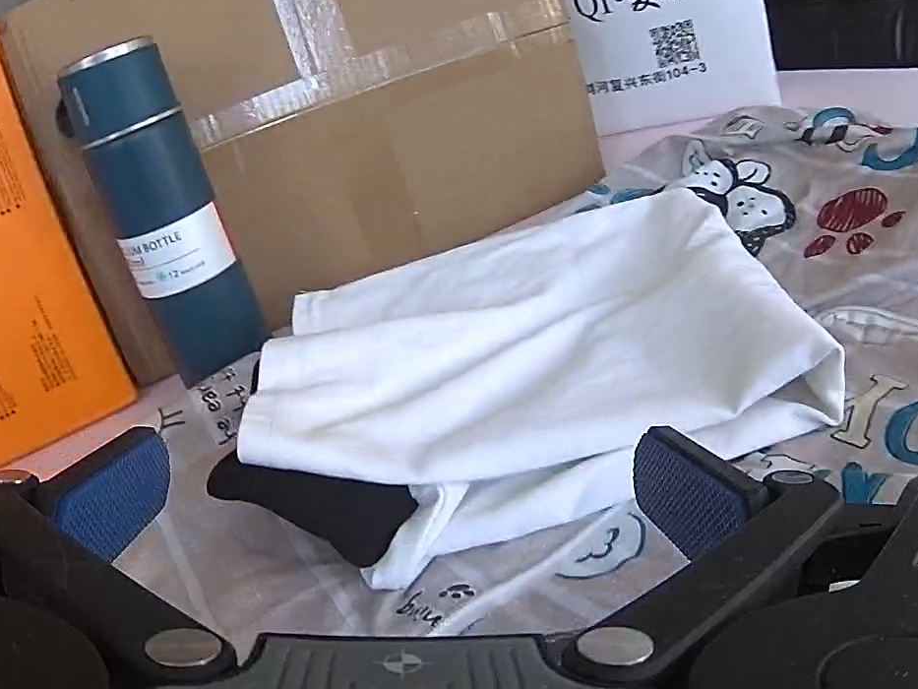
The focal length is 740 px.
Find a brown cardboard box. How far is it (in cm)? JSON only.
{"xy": [478, 133], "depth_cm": 55.2}
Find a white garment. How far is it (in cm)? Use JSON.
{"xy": [500, 377], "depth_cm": 29.2}
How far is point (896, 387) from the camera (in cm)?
23.1
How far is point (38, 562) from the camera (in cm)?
6.6
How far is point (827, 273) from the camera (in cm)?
32.3
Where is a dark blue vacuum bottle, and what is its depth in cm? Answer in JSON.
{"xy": [123, 110], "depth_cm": 37.8}
